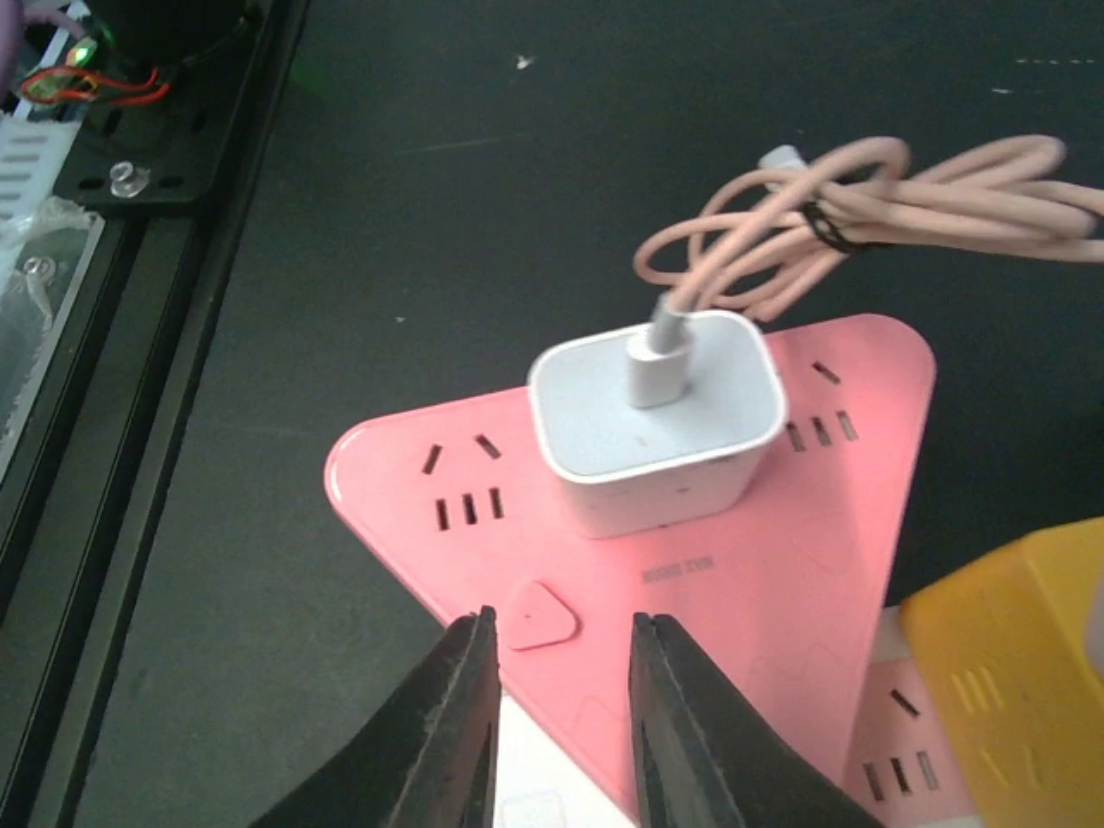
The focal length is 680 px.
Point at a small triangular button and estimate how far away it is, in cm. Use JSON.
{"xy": [537, 611], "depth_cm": 14.1}
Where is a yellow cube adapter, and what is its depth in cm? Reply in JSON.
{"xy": [1018, 675], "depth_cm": 12.2}
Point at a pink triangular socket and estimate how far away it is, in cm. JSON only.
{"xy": [742, 571], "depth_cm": 14.4}
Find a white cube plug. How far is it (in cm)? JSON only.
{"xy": [654, 416], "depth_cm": 11.4}
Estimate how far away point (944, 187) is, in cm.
9.3
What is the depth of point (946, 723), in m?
0.149
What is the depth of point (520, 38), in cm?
30.9
